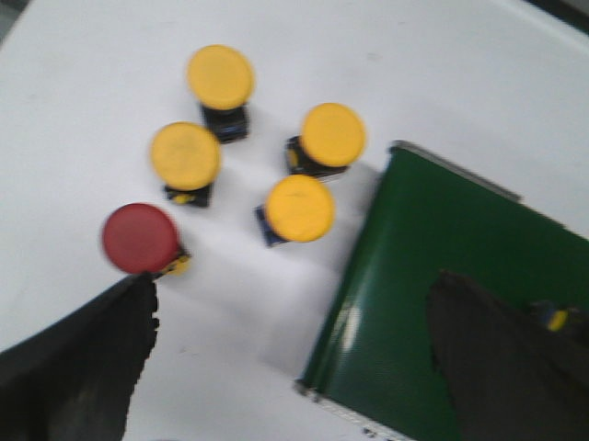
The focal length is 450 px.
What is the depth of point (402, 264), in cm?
25.8
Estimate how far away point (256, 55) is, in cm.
34.5
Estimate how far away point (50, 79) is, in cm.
31.7
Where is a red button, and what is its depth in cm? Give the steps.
Pixel: (140, 234)
Edge pixels: (102, 238), (178, 238)
Apparent size = 178 − 102 = 76 px
Real size ≈ 3.7 cm
Distance from the camera = focal length × real size / apparent size = 450 × 3.7 / 76 = 21.9 cm
